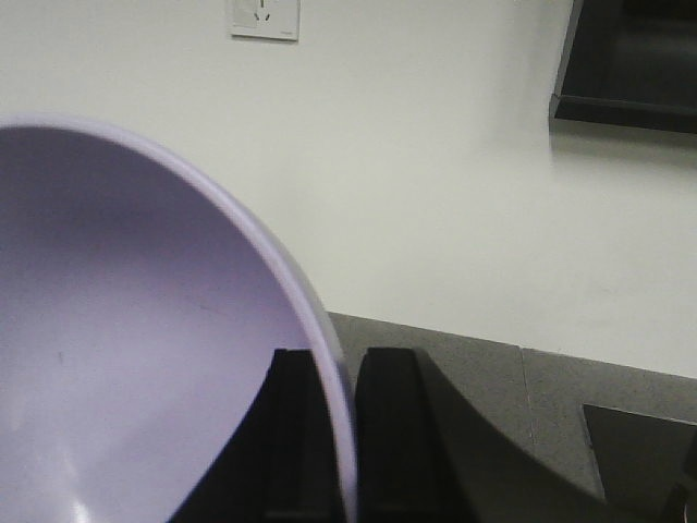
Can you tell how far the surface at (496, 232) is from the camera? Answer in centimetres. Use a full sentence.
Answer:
The surface at (496, 232) appears at a camera distance of 66.6 cm.
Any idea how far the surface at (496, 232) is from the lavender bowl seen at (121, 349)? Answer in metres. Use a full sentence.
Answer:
A string stretched from the surface at (496, 232) to the lavender bowl seen at (121, 349) would measure 0.562 m.
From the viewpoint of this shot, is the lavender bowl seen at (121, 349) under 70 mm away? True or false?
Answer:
false
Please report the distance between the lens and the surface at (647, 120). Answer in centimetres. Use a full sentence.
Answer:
The estimated depth of the surface at (647, 120) from the camera is 52.6 cm.
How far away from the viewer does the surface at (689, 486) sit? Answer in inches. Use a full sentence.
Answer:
In camera coordinates, the surface at (689, 486) has a depth of 19.9 in.
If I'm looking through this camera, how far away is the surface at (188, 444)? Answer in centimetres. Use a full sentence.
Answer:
Looking through the camera, the surface at (188, 444) is about 16.2 cm away.
